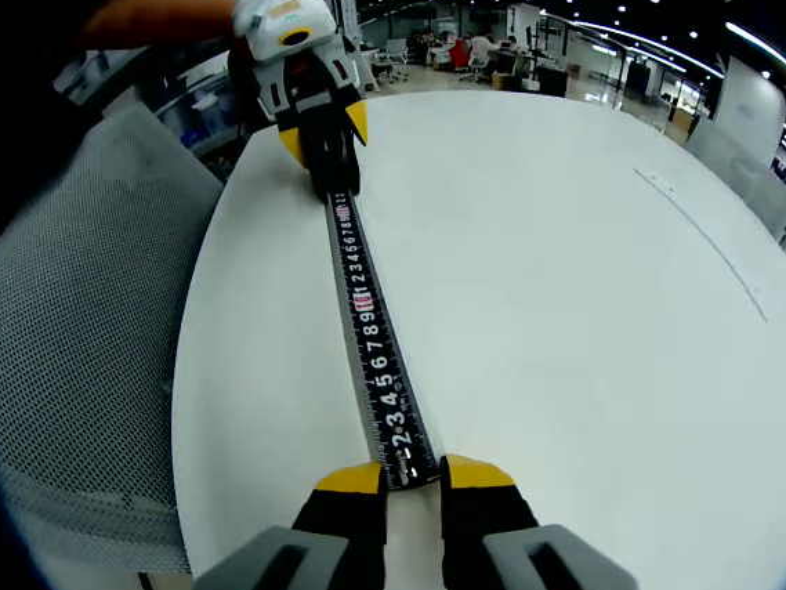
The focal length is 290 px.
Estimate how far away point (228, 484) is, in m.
0.117
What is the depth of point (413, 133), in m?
0.343
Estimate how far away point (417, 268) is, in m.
0.194
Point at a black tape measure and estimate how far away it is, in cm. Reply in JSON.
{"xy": [386, 395], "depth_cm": 13.4}
